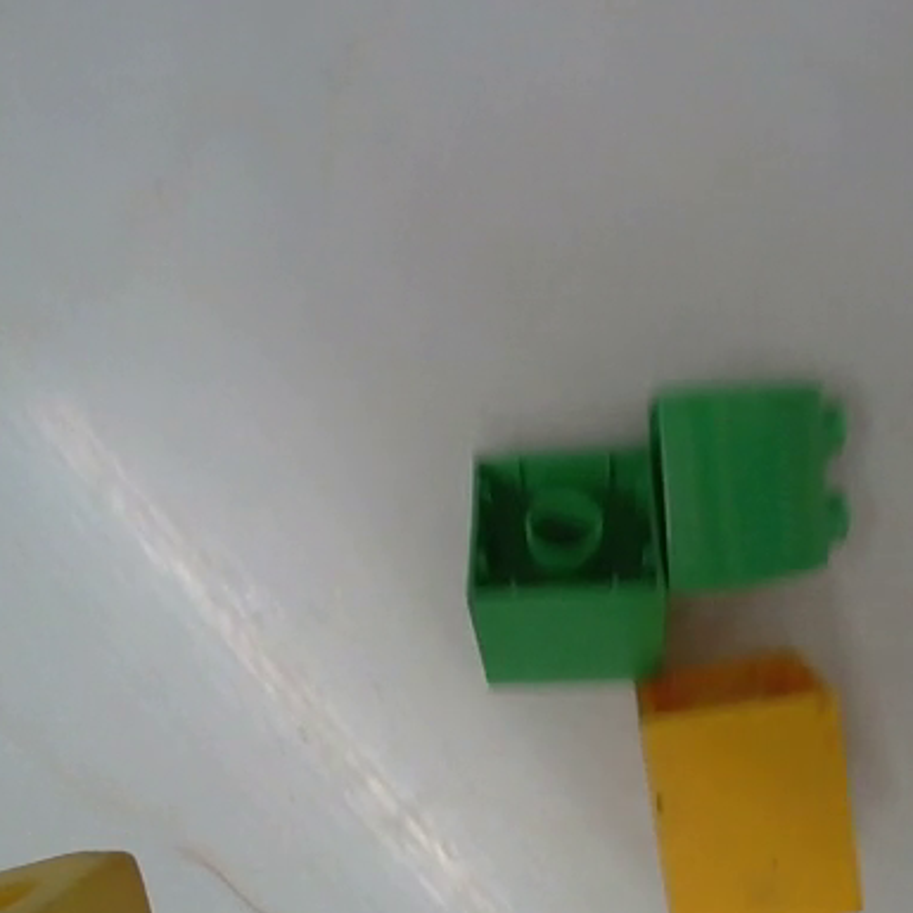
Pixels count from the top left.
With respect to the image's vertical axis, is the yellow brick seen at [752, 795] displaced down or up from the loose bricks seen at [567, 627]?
Down.
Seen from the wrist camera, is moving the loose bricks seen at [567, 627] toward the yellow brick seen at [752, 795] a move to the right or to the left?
Right.
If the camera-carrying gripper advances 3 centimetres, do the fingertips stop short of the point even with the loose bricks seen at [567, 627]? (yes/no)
Yes.
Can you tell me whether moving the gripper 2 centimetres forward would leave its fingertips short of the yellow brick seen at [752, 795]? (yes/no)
Yes.
